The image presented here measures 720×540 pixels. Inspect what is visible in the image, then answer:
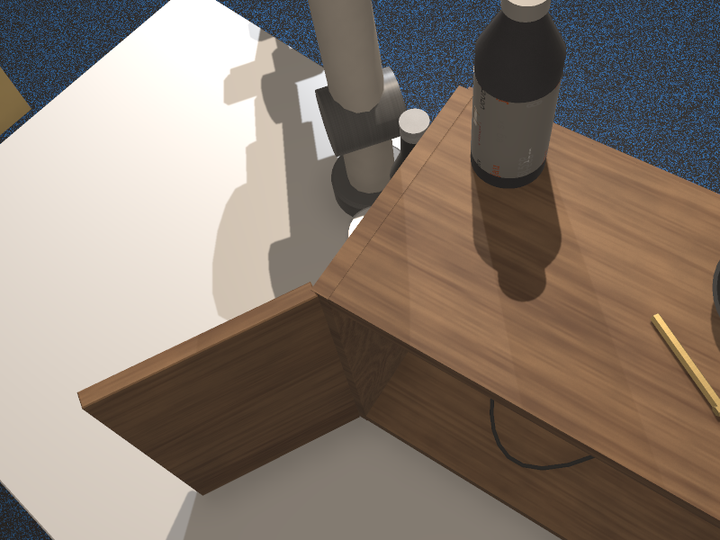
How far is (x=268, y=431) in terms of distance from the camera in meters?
0.789

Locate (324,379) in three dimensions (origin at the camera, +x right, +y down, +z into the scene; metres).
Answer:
(-0.033, 0.102, 0.742)

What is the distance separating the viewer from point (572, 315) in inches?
22.48

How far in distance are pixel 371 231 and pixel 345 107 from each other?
264 mm

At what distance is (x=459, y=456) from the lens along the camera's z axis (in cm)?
83.9

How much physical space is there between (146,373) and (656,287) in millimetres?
376

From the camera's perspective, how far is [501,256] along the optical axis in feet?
1.960

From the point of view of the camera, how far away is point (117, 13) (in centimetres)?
211.1

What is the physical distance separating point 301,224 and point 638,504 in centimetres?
50.2

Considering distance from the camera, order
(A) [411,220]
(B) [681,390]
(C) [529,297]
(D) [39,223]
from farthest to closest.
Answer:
(D) [39,223]
(A) [411,220]
(C) [529,297]
(B) [681,390]

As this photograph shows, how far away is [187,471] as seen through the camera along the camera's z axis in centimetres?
77.8

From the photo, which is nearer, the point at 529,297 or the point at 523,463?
the point at 529,297

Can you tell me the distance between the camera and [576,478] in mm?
817

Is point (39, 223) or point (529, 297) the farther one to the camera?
point (39, 223)

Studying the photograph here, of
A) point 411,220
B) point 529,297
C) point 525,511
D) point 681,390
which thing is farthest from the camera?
point 525,511

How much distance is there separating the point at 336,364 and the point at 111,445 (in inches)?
13.01

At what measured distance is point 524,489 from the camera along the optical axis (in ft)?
2.681

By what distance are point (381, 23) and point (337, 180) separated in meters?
1.138

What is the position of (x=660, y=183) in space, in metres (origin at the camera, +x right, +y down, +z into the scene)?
(0.231, -0.067, 0.612)

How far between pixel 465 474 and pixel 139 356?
1.329 ft

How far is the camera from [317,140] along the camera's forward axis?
1.061m

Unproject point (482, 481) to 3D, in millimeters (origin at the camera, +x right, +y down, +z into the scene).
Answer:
(127, 219, 825)
